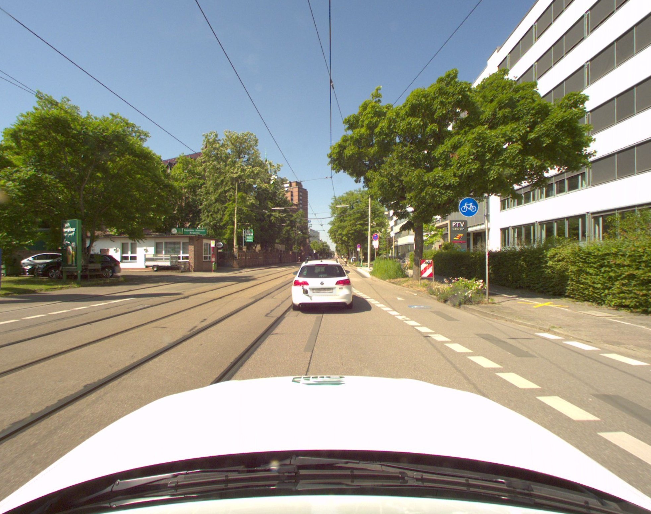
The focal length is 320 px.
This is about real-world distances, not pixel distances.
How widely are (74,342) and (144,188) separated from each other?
18151 millimetres

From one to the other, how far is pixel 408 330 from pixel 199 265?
2856 centimetres

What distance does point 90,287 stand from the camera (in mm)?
15733

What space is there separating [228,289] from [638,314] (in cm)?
1431

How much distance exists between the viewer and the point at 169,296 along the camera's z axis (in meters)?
12.6

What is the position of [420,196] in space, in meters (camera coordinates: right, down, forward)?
(3.13, -1.99, 10.78)

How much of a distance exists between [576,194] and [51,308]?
2794cm

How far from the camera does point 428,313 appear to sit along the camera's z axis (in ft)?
28.7

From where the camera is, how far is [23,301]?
1122 cm

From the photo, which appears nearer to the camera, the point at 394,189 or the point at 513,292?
the point at 513,292

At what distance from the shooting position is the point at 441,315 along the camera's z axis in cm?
857

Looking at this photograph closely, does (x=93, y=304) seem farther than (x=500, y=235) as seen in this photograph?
No

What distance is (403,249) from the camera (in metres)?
70.1

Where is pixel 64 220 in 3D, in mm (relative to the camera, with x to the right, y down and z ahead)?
(-15526, -2172, 18536)

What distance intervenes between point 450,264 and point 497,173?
11.2m

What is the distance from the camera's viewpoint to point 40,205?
57.3 feet

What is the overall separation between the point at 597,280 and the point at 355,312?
682 centimetres

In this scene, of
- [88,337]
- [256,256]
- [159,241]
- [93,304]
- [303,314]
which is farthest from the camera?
[256,256]

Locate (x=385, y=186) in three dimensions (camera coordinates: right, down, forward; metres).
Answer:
(2.90, -3.40, 15.84)

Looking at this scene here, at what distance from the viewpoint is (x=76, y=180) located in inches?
827

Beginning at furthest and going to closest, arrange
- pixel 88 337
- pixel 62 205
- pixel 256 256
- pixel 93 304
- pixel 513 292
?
pixel 256 256 > pixel 62 205 > pixel 513 292 > pixel 93 304 > pixel 88 337

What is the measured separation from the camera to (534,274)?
1252 cm

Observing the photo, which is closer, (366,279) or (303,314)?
(303,314)
